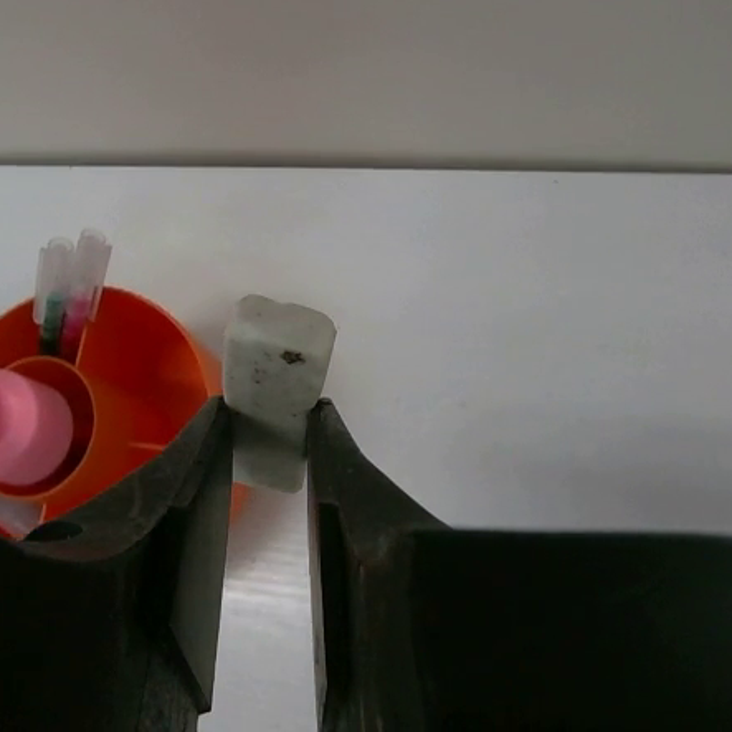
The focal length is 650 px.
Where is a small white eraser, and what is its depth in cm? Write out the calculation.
Position in the image: (278, 344)
Edges: (224, 383), (314, 403)
Apparent size = √((314 − 224)² + (403 − 383)²) = 92 px
Actual size ≈ 1.9 cm
Distance = focal length × actual size ÷ apparent size = 650 × 1.9 ÷ 92 = 13.4 cm
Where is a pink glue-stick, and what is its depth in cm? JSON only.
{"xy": [7, 427], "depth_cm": 23.8}
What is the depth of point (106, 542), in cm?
7.1
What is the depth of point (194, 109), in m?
0.385
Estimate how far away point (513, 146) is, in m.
0.373
